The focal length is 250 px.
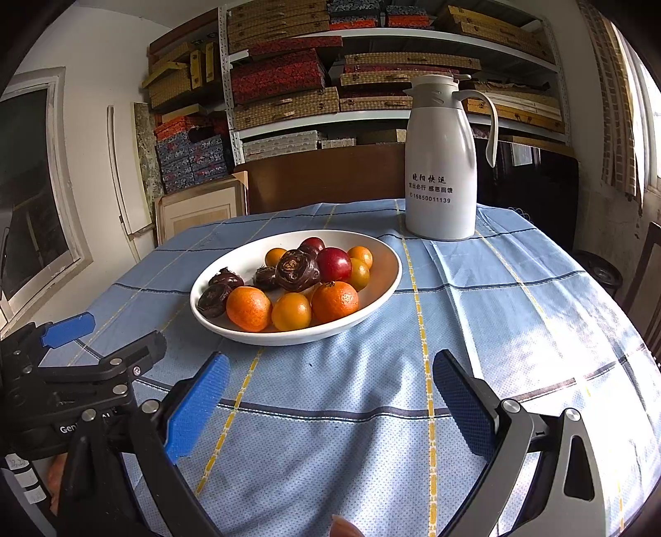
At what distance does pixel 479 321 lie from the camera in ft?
0.77

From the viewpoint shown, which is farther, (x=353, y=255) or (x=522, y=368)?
(x=353, y=255)

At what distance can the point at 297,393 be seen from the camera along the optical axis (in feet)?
0.63

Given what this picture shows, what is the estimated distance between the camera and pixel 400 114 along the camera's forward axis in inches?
38.97

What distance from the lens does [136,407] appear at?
0.07 meters

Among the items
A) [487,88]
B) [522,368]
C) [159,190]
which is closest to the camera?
[522,368]

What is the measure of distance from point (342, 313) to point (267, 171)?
116.8 centimetres

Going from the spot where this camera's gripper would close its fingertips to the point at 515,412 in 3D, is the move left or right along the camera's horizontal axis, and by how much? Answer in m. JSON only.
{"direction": "right", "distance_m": 0.059}

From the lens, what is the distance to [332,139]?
1148mm

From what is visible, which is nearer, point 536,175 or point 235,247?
point 235,247

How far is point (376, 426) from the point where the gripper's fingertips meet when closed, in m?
0.07

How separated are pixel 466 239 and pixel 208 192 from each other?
4.157 feet

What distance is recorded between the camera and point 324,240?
40.3cm

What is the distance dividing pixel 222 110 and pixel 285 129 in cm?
81.7

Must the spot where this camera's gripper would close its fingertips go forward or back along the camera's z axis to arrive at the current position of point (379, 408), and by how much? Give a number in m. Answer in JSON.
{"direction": "forward", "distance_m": 0.039}

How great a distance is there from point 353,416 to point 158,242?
1579 mm

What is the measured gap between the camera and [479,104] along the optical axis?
83.4 centimetres

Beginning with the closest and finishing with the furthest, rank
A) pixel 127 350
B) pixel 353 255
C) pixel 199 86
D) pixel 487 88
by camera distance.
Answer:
1. pixel 127 350
2. pixel 353 255
3. pixel 487 88
4. pixel 199 86

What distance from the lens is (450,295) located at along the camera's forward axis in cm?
27.8

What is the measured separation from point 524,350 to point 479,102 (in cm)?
122.8

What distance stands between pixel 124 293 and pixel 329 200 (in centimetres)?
100.7

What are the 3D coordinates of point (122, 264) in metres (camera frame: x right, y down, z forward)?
(-1.188, -0.095, 1.069)

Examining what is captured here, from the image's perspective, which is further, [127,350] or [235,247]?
[235,247]

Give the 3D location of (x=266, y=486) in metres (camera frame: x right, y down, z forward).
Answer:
(-0.043, 0.134, 0.122)

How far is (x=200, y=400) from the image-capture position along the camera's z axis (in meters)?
0.08

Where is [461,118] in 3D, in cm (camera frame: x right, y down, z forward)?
(21.6, -27.3, 32.3)

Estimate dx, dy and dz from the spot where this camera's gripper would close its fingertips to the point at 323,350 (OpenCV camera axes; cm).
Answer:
(-0.9, 2.8, 10.2)
